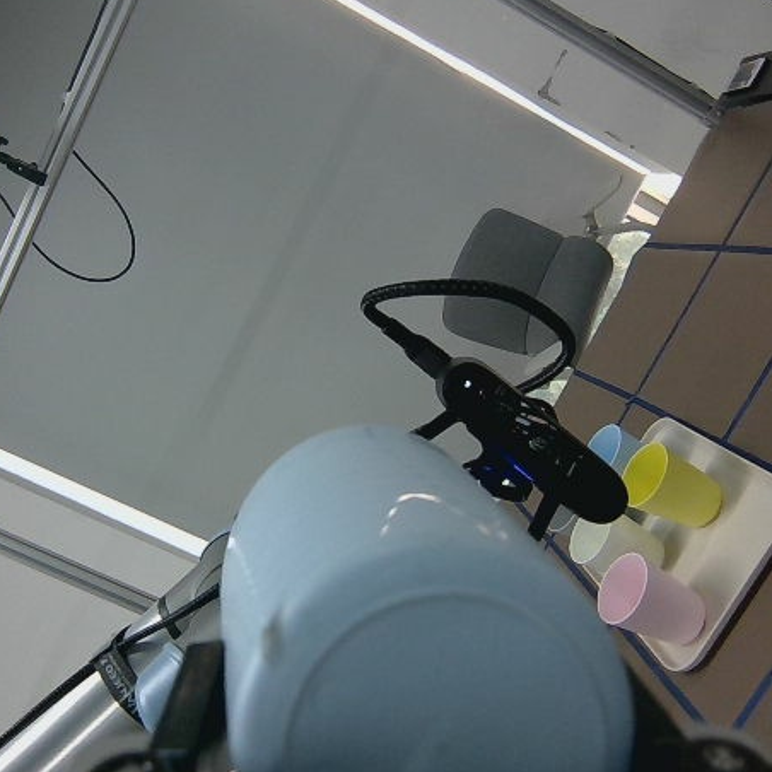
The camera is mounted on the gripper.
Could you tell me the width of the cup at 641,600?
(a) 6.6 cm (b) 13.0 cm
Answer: a
